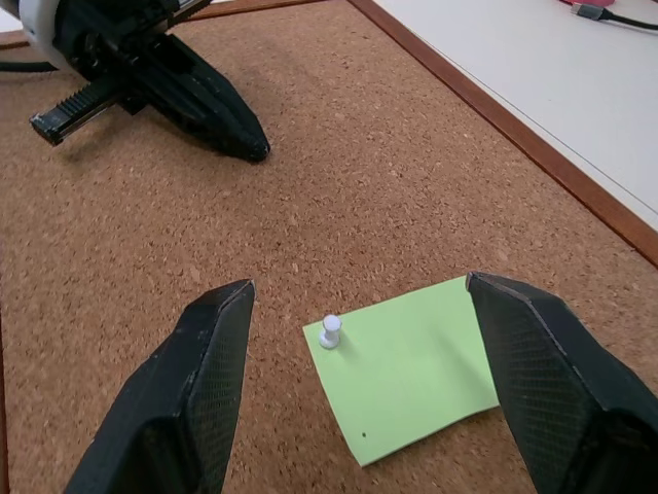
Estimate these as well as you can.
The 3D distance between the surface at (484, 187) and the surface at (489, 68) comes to 14.5 cm.
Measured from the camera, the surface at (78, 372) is 14.0 cm away.
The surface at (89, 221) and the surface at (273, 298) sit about 9.1 cm from each other.
